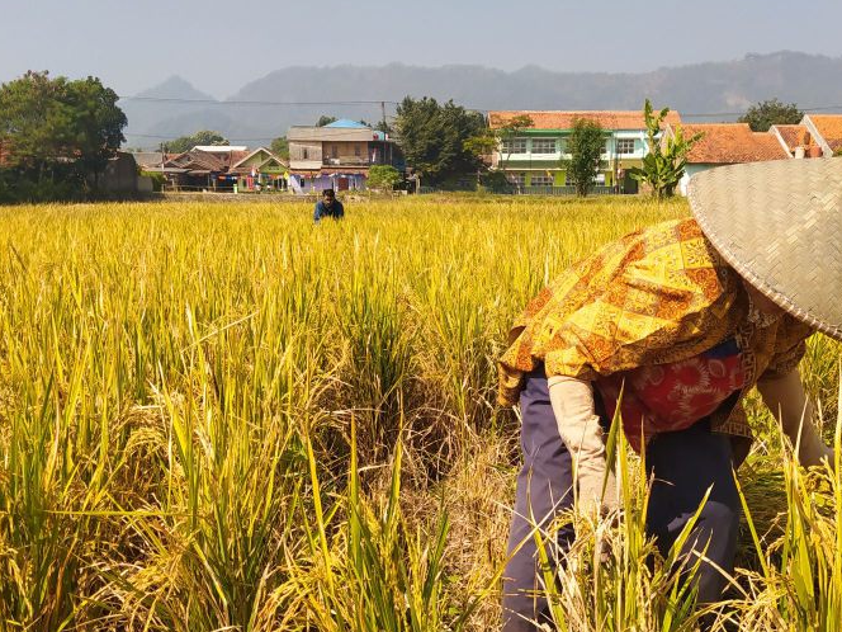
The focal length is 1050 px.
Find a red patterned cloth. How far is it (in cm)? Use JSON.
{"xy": [673, 392], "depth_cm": 202.9}
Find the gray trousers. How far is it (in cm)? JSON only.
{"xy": [665, 518], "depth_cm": 212.3}
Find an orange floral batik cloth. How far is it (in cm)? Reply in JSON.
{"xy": [653, 330], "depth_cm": 187.4}
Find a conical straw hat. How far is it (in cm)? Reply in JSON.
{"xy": [807, 240], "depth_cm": 175.3}
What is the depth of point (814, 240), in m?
1.75
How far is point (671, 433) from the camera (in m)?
2.16
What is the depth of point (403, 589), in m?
1.56
